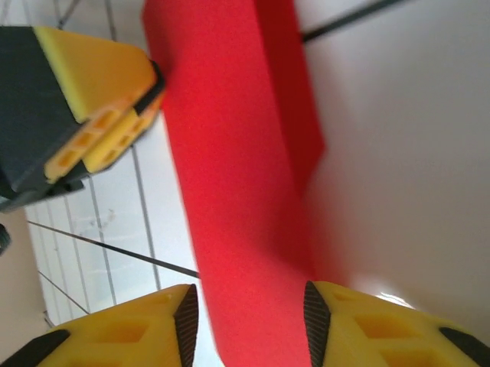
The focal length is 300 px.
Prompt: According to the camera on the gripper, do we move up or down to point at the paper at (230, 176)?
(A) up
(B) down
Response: (A)

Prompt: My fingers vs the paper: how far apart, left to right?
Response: Left 0.8cm.

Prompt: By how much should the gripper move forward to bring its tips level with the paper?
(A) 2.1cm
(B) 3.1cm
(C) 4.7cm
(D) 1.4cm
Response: (C)

